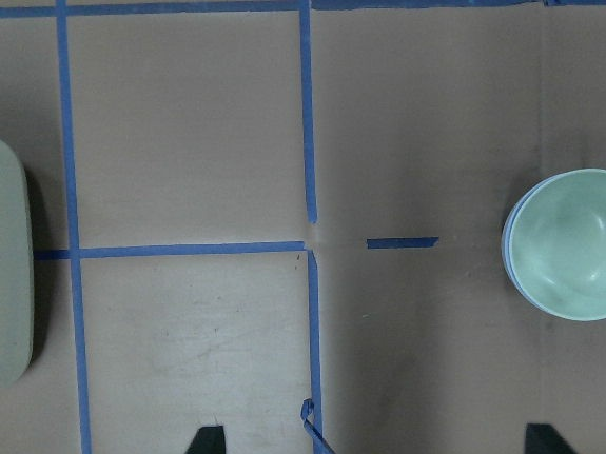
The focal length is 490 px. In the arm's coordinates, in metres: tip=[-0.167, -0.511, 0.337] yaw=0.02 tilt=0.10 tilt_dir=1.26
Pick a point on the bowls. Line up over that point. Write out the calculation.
Bowls: pixel (579, 242)
Going straight down, the gripper lands at: (345, 306)
Error right in the picture ≈ 0.231 m
Error up in the picture ≈ 0.058 m
Picture right, in the arm's axes = (cos(yaw), sin(yaw)) = (cos(0.02), sin(0.02)) = (1.000, 0.020)
Picture up, in the arm's axes = (-sin(yaw), cos(yaw)) = (-0.020, 1.000)
Move = error right · picture right + error up · picture up = 0.231 · (1.000, 0.020) + 0.058 · (-0.020, 1.000) = (0.230, 0.063) m
New position = tip + move = (-0.167, -0.511) + (0.230, 0.063) = (0.063, -0.448) m
Length of the move = √(0.230² + 0.063²) = 0.238 m
Already lined up (within 0.02 m)? 0.238 ≥ 0.02, so no
